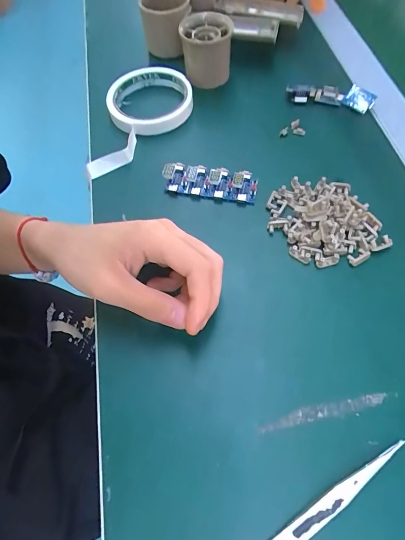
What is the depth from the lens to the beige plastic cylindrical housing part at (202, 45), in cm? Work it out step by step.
Edges: (205, 11), (205, 89)
Physical span across the view ≈ 8.7 cm
Span in pixels = 89 − 11 = 78 px
Focal length ≈ 330 px
Distance = focal length × physical span / span in pixels = 330 × 8.7 / 78 = 36.8 cm
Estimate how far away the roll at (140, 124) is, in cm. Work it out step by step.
Edges: (86, 166), (192, 88)
Physical span across the view ≈ 13.3 cm
Span in pixels = √((192 − 86)² + (166 − 88)²) = 132 px
Distance = focal length × physical span / span in pixels = 330 × 13.3 / 132 = 33.2 cm
